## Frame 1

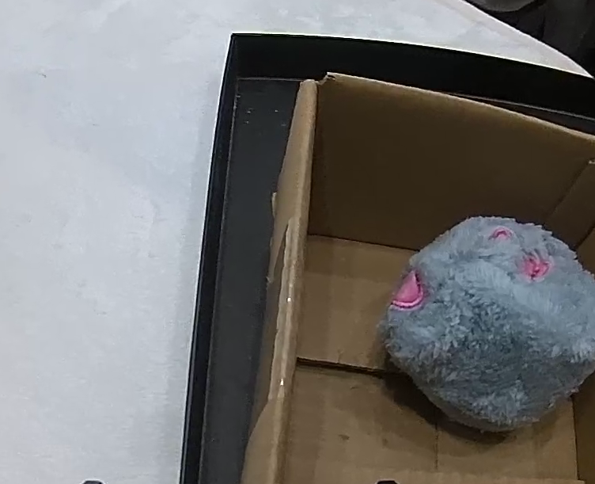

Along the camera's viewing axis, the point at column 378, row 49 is 35 centimetres out.
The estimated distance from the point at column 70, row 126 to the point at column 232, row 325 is 17 centimetres.
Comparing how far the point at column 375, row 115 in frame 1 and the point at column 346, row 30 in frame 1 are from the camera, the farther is the point at column 346, row 30 in frame 1.
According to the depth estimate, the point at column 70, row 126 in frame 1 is 33 centimetres from the camera.
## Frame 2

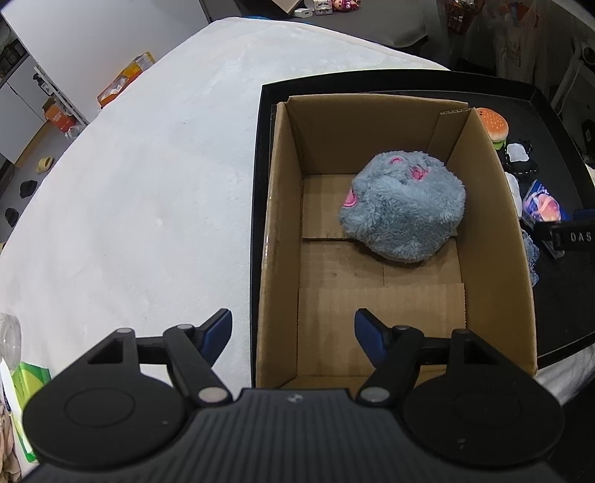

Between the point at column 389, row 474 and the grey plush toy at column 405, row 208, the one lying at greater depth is the grey plush toy at column 405, row 208.
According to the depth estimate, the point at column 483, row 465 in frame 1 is 23 centimetres from the camera.
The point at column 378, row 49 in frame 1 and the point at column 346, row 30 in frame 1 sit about 7 centimetres from each other.
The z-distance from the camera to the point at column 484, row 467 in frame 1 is 23 centimetres.
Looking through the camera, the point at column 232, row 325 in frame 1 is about 26 centimetres away.
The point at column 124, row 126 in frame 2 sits 39 centimetres from the camera.
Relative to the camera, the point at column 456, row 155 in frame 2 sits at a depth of 19 centimetres.
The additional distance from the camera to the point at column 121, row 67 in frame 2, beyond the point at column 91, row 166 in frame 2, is 60 centimetres.
